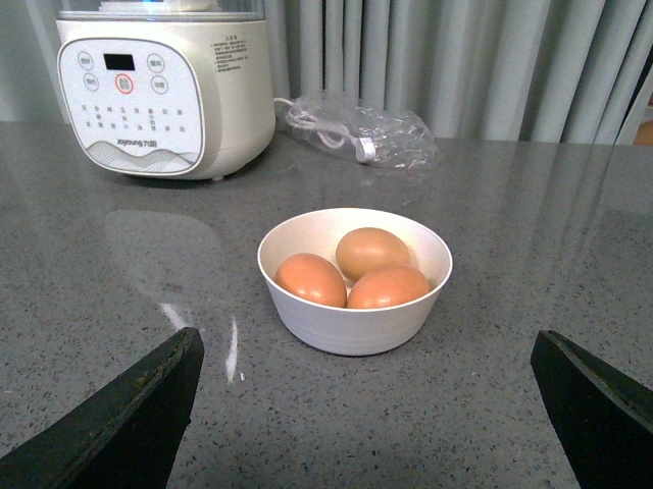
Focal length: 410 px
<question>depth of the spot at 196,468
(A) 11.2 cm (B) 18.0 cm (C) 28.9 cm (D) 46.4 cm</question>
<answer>(B) 18.0 cm</answer>
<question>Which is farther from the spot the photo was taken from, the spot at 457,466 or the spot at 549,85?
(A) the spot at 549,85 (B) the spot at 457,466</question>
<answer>(A) the spot at 549,85</answer>
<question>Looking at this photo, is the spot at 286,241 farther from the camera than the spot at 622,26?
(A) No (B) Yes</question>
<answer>(A) No</answer>
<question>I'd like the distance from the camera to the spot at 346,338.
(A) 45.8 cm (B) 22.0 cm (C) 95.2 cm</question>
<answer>(B) 22.0 cm</answer>
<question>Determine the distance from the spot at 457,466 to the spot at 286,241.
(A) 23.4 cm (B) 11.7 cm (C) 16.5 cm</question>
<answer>(C) 16.5 cm</answer>
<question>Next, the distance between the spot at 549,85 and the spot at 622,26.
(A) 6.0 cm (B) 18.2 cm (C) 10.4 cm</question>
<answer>(C) 10.4 cm</answer>
